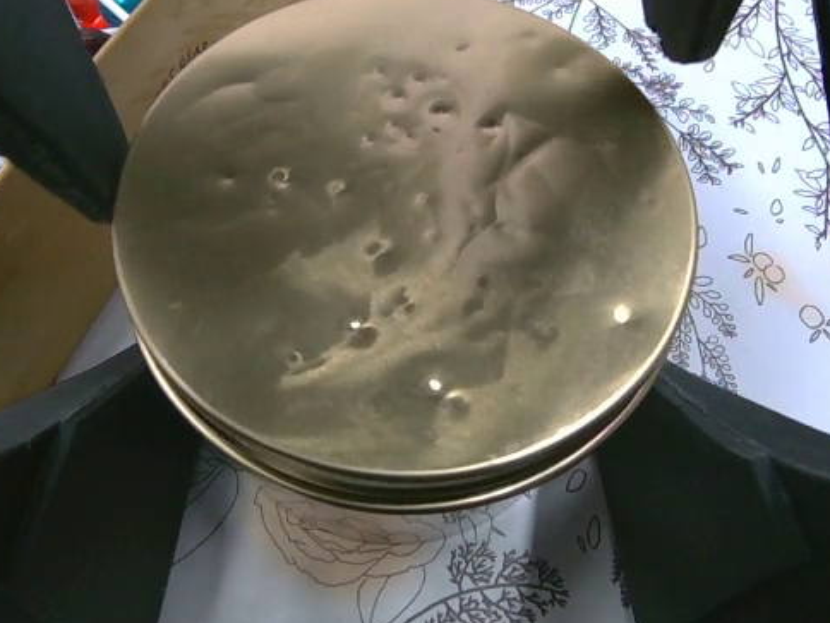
<question>I'm wondering whether the round gold tin is less wide than 14 centimetres.</question>
<answer>yes</answer>
<question>What's the camera depth reading for the round gold tin? A rough figure will do.</question>
<answer>9 centimetres</answer>
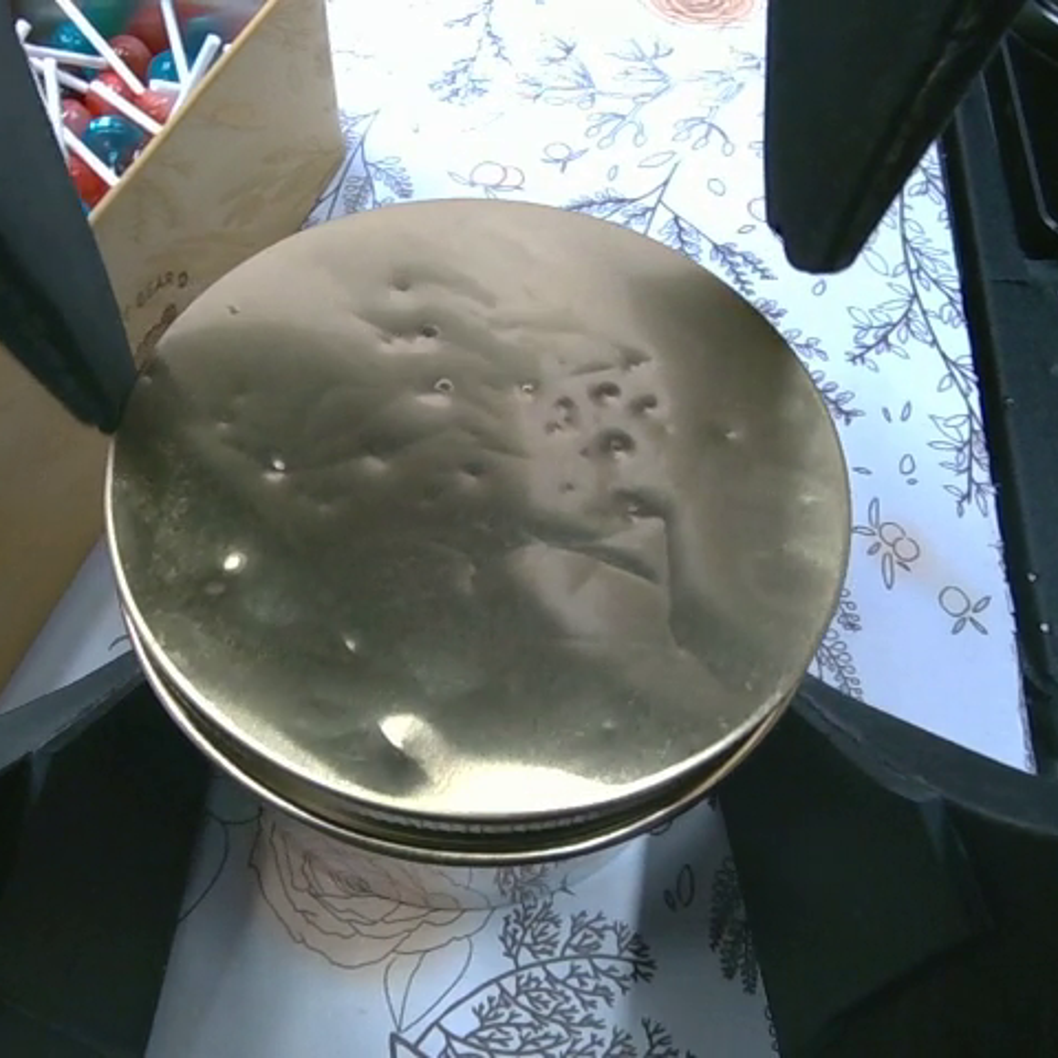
<question>I'm wondering whether the gold lid located at [479, 501] is less wide than 4 centimetres.</question>
<answer>no</answer>
<question>What's the camera depth reading for the gold lid located at [479, 501]? A rough figure will do.</question>
<answer>9 centimetres</answer>
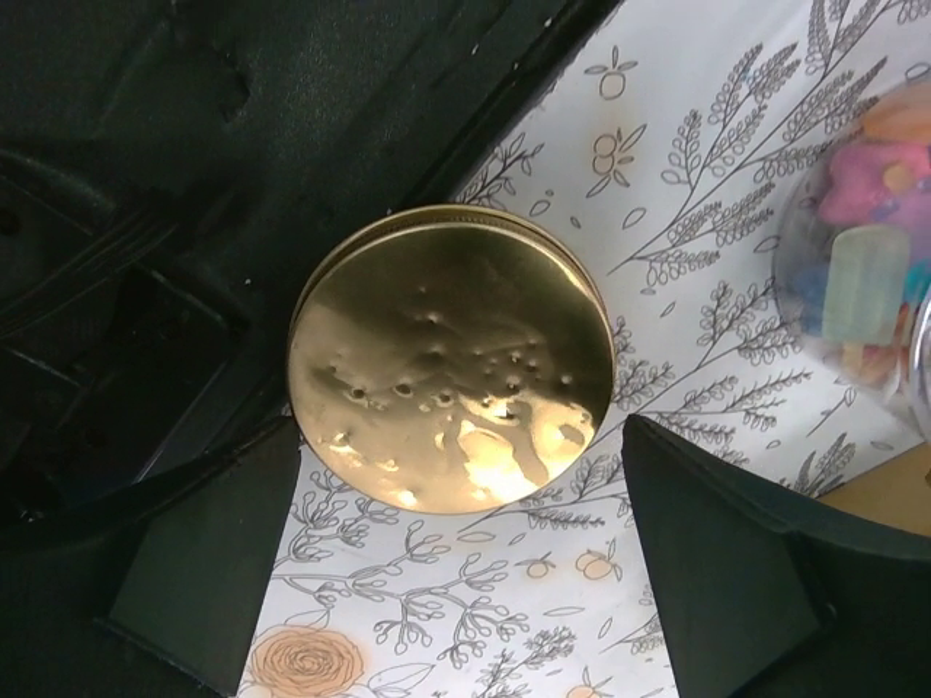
<question>What's the camera depth reading for the jar? A rough figure will do.</question>
<answer>12 centimetres</answer>
